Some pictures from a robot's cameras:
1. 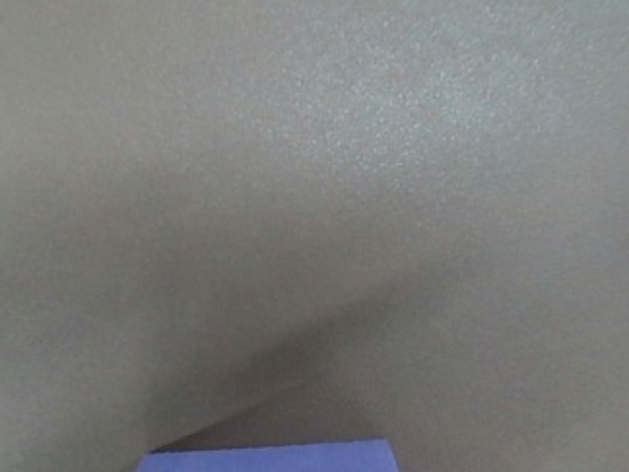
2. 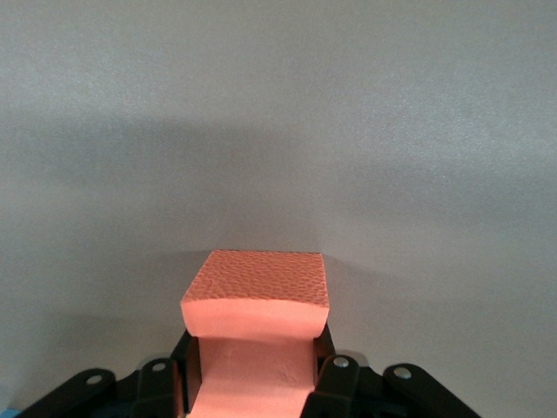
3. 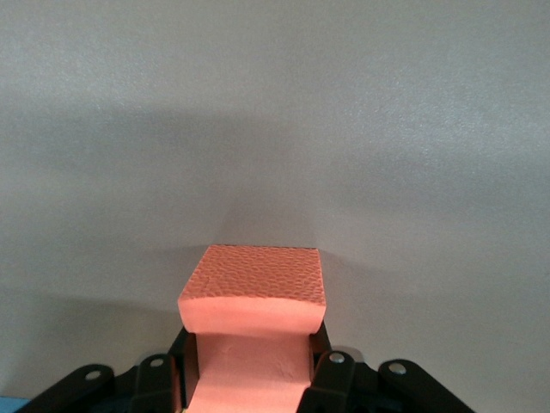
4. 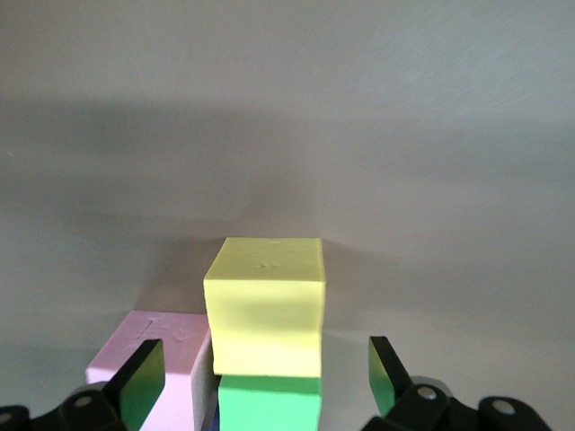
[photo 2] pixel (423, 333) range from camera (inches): 7.7
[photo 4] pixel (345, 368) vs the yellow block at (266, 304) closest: yellow block at (266, 304)
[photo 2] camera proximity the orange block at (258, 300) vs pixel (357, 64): orange block at (258, 300)
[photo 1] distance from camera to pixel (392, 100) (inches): 6.9
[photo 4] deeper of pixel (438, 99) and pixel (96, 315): pixel (96, 315)
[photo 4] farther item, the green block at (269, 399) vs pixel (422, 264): pixel (422, 264)
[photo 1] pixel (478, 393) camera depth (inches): 7.1
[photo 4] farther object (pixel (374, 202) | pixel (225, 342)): pixel (374, 202)
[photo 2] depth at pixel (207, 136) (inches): 6.9
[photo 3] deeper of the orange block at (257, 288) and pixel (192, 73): pixel (192, 73)
